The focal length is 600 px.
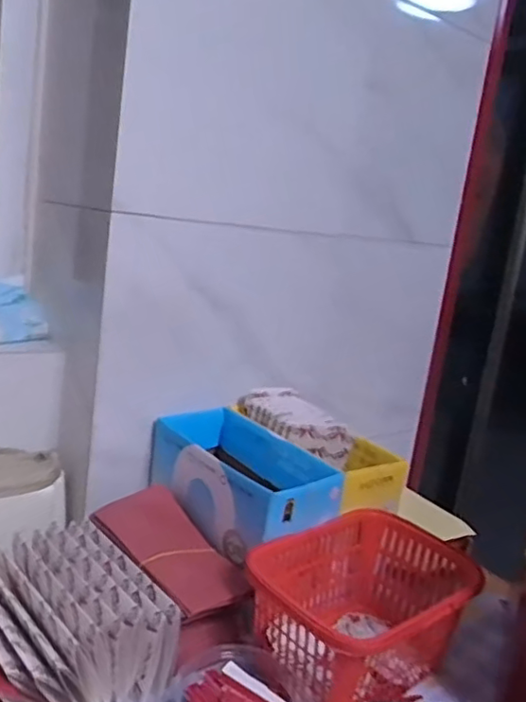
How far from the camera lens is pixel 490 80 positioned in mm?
1108

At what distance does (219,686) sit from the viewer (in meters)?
0.519

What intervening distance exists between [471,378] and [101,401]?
3.623 feet

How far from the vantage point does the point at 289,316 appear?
1.149 m

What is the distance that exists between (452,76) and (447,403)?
81.7 cm

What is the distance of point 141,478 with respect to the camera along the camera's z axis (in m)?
0.751

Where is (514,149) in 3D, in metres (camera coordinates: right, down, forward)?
(0.551, -0.449, 1.358)

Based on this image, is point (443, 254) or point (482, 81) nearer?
point (482, 81)

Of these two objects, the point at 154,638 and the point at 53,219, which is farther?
the point at 53,219

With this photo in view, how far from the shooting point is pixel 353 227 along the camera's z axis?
1077mm

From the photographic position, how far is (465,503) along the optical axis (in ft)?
5.497

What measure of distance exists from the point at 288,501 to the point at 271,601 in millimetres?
104

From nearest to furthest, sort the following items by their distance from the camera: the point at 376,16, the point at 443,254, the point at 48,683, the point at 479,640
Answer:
the point at 48,683, the point at 479,640, the point at 376,16, the point at 443,254

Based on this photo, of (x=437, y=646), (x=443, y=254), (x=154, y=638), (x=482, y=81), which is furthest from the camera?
(x=443, y=254)

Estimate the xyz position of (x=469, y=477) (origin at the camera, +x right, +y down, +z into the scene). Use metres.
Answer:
(0.540, 0.329, 1.666)

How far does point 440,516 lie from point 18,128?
37.25 inches

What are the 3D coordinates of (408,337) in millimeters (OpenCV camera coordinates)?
(292, -31, 1257)

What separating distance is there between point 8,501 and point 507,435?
1.322 meters

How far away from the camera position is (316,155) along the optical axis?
0.970 metres

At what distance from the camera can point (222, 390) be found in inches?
31.92

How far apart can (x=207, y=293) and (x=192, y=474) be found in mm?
223

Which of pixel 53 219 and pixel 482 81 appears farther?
pixel 482 81

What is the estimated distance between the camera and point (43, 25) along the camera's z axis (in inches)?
29.83
